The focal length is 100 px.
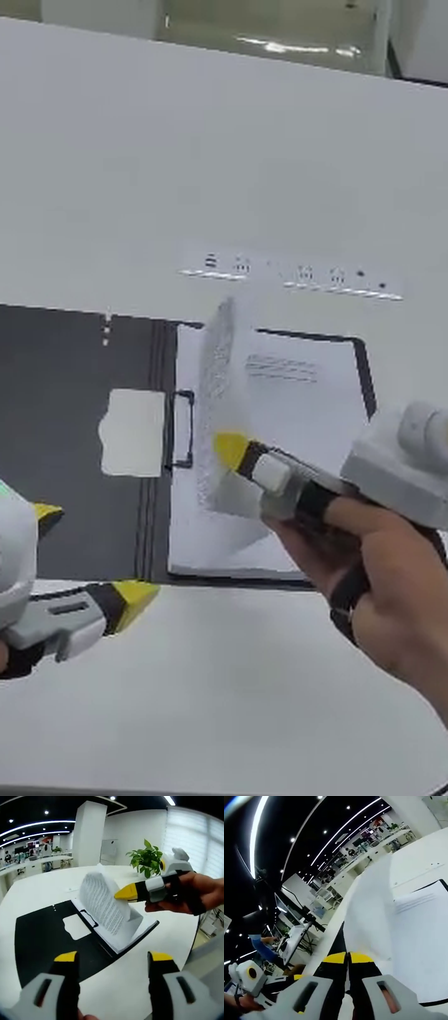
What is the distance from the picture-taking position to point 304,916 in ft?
2.148

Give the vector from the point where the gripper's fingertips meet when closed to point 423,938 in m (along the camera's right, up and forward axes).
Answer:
(0.157, 0.003, 0.010)

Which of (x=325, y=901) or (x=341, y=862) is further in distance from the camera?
(x=341, y=862)

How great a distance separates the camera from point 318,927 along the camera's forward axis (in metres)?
0.696

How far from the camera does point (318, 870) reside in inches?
221.67

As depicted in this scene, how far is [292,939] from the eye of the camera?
58.0 cm

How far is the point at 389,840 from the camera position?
5.429 feet

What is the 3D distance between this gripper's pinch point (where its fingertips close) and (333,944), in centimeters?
32.3

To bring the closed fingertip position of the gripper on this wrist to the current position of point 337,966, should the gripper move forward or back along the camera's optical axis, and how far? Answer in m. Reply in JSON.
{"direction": "back", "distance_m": 0.044}

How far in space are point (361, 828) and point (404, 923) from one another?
675.5 cm

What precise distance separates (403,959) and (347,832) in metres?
6.731

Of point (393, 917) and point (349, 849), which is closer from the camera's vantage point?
point (393, 917)

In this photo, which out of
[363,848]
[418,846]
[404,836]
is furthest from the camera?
[363,848]

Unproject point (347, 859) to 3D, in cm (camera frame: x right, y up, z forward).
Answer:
(59.8, 287.6, 534.9)

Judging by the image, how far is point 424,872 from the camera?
24.5 cm

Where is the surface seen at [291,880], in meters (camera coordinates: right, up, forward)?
(-2.266, 1.368, 4.493)

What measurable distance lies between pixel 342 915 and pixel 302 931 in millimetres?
253

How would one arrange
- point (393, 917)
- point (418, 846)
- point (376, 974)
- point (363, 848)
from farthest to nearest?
point (363, 848) → point (418, 846) → point (393, 917) → point (376, 974)

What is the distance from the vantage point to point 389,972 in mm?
147

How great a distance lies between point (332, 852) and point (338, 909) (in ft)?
19.050

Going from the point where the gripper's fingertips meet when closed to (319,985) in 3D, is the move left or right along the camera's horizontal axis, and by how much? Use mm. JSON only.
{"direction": "left", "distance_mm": 29}

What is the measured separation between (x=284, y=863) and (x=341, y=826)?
3.246 meters

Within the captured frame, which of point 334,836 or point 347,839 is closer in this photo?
point 334,836

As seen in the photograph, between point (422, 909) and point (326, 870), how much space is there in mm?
5639

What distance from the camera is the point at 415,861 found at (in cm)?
34.6

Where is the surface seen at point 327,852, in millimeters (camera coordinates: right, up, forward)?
(-596, 3406, 5350)

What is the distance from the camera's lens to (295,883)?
4529mm
